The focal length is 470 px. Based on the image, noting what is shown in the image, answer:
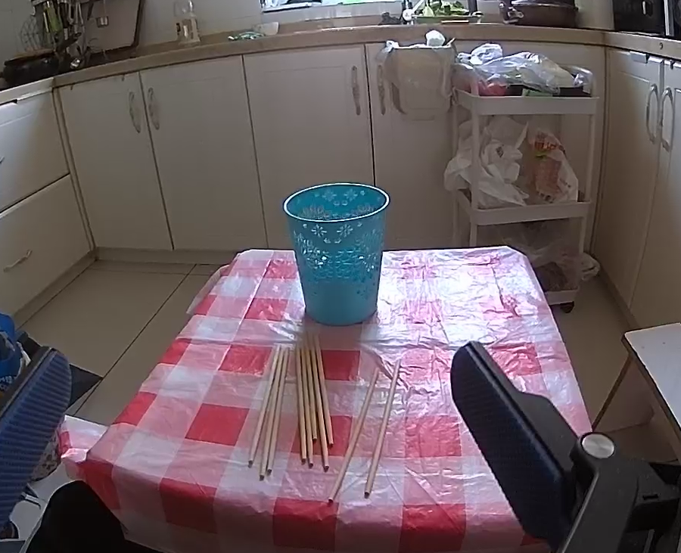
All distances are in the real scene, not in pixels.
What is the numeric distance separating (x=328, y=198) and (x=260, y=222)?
0.933 meters

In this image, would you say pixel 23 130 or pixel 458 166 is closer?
pixel 458 166

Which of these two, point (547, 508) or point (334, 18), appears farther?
point (334, 18)

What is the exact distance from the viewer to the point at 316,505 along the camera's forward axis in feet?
1.227

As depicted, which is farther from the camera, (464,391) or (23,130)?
(23,130)

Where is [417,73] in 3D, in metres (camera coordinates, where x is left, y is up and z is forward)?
(-0.211, 0.507, 1.100)

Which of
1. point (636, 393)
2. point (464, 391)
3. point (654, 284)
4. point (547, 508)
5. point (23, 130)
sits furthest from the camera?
point (23, 130)

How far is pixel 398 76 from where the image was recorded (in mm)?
1129

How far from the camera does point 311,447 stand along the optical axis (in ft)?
1.434

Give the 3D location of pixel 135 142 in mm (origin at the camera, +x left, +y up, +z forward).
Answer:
(694, 453, 1433)

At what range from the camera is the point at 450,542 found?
34.6cm

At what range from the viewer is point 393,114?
1297mm

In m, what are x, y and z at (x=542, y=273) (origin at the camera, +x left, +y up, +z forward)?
(-0.583, -0.005, 1.253)

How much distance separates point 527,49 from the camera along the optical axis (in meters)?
1.133

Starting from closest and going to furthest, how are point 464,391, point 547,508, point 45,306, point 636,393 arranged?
1. point 547,508
2. point 464,391
3. point 636,393
4. point 45,306

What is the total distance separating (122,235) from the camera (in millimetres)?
1639

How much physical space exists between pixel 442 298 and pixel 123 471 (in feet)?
1.542

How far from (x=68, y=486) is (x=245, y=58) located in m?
1.235

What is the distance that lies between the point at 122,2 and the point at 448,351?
1.940m

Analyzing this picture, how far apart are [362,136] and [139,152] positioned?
76.4 cm

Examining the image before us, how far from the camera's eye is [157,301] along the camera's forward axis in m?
1.469

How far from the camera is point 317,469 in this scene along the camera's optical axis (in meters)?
0.414

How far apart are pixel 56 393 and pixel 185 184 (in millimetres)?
1513
